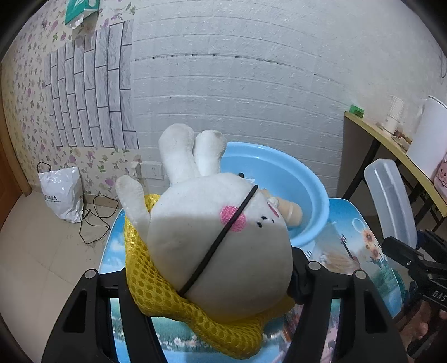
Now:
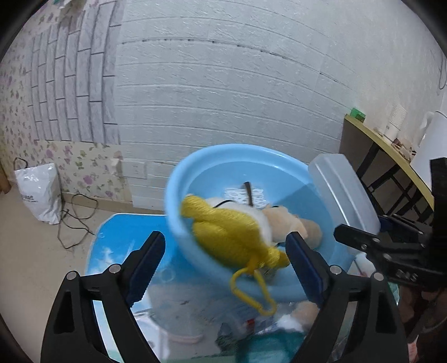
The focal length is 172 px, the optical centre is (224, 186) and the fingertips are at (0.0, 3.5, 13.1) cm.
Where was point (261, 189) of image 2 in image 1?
[253, 179]
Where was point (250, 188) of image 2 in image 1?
[244, 177]
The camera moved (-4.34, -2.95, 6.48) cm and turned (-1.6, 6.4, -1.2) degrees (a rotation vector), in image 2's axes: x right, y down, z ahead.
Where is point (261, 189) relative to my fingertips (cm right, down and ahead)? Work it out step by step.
Match in image 1: (253, 179)
Lens distortion: small
Without the rotation = (253, 179) rotated by (1.6, -6.4, 1.2) degrees = (234, 175)
Parallax in x = 234 - 261 = -27 px
Pixels from centre = 234 - 224 = 10 px
Depth = (focal length * move right - pixels from centre * move ahead) / parallax = (172 * (-4.34) - 10 * 6.48) / (-27) = (-746.48 - 64.8) / (-27) = -811.28 / (-27) = 30.0 cm
Right of the camera = (x - centre x) * depth / focal length = (261 - 224) * 30.0 / 172 = 6.5 cm
Down from the camera = (y - centre y) * depth / focal length = (189 - 186) * 30.0 / 172 = 0.5 cm
From the fingertips = (right, down, depth) - fingertips = (6.5, 0.5, 30.0) - (0.0, 3.5, 13.1) = (6.5, -3.0, 16.9) cm
Between the fingers? no
